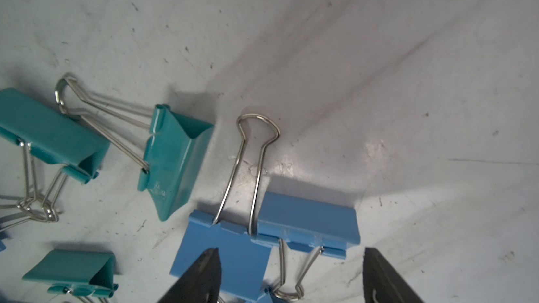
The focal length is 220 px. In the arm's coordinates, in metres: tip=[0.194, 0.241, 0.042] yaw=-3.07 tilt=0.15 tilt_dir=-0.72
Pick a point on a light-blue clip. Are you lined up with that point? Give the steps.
Light-blue clip: pixel (307, 221)
Where the gripper would land: (295, 237)
Gap right in the picture ≈ 0.005 m
Gap up in the picture ≈ 0.007 m
Picture right, in the arm's axes = (cos(yaw), sin(yaw)) = (cos(-3.07), sin(-3.07)) = (-0.997, -0.072)
Picture up, in the arm's axes = (-sin(yaw), cos(yaw)) = (0.072, -0.997)
Move = gap right · picture right + gap up · picture up = 0.005 · (-0.997, -0.072) + 0.007 · (0.072, -0.997) = (-0.004, -0.007) m
Goal = tip + move = (0.194, 0.241) + (-0.004, -0.007) = (0.190, 0.234) m
Distance to move = √((-0.004)² + (-0.007)²) = 0.008 m
Lined up (within 0.02 m)? 0.008 < 0.02, so yes
